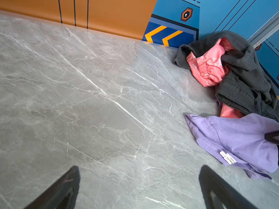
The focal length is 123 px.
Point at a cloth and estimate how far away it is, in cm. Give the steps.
Position in the image: (236, 135)
Edge pixels: (197, 143), (277, 146)
Span in the image = √((277 - 197)² + (146 - 143)²) = 80 px
True span ≈ 22.0 cm
Depth = focal length · true span / span in the image = 123 · 22.0 / 80 = 33.8 cm
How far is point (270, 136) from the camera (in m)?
0.326
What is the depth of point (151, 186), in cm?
23.4
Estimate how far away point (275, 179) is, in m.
0.368
